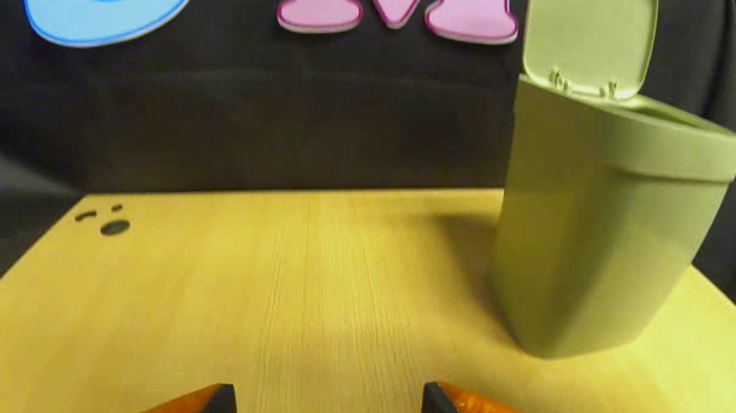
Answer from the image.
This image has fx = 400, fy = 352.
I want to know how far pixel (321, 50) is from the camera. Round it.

49 centimetres.

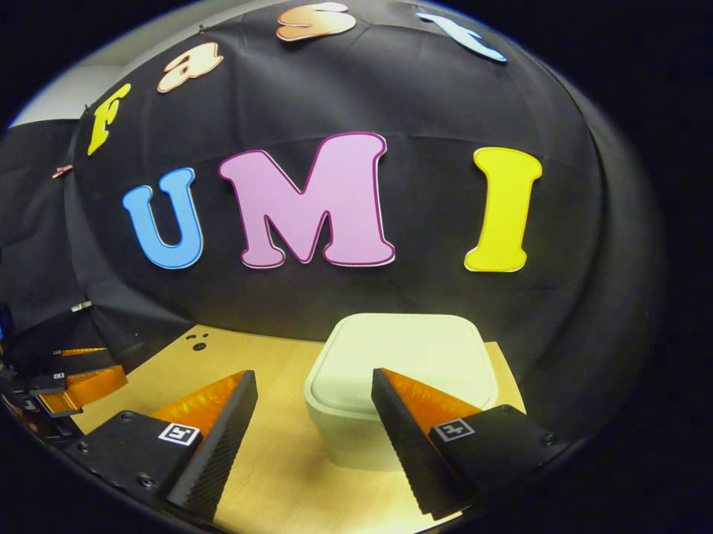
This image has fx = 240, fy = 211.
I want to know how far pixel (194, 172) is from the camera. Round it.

40 centimetres.

